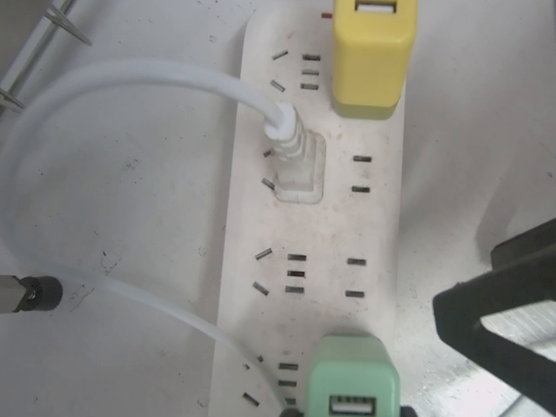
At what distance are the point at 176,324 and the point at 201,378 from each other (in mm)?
28

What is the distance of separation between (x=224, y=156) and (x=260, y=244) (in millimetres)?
56

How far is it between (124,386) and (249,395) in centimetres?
7.3

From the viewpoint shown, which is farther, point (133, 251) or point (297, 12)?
point (133, 251)

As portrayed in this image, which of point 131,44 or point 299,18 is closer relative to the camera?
point 299,18

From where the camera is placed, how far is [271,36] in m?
0.145

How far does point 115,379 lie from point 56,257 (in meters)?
0.065

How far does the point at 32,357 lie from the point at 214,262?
10.2 cm

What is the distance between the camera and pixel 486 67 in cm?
15.7

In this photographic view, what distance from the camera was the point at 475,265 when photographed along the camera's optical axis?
5.58 inches

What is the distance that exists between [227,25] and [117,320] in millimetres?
157

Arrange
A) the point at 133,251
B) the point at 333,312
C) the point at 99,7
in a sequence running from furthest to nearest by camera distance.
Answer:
the point at 99,7 > the point at 133,251 > the point at 333,312

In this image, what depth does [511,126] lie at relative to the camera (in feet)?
0.491

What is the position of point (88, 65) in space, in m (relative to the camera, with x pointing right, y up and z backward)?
(-0.101, 0.072, -0.189)

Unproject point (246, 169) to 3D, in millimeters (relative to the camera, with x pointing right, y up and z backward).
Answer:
(-12, 15, -139)

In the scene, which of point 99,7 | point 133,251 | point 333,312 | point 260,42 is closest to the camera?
point 333,312

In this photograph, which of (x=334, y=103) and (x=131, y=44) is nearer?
(x=334, y=103)

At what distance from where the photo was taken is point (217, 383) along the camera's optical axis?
131 millimetres

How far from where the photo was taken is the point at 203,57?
0.180m

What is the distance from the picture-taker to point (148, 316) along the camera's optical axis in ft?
0.533

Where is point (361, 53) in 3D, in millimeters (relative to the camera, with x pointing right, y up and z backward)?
(27, 45, -97)

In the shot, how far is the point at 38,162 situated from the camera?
0.182 meters

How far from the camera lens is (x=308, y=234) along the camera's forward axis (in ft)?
0.427
